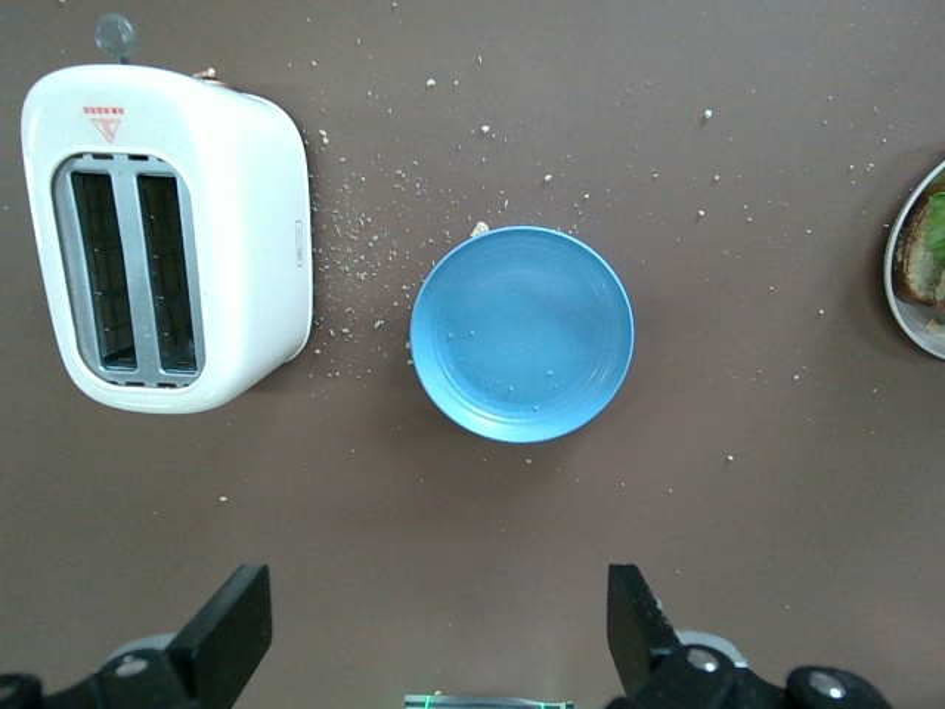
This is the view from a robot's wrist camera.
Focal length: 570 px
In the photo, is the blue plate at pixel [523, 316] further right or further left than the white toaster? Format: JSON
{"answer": "right"}

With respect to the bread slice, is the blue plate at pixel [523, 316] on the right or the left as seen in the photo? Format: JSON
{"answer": "left"}

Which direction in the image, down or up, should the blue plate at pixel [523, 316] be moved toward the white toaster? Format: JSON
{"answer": "up"}

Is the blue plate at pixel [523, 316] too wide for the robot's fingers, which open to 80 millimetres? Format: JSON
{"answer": true}

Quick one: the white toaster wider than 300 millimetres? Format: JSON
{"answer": false}

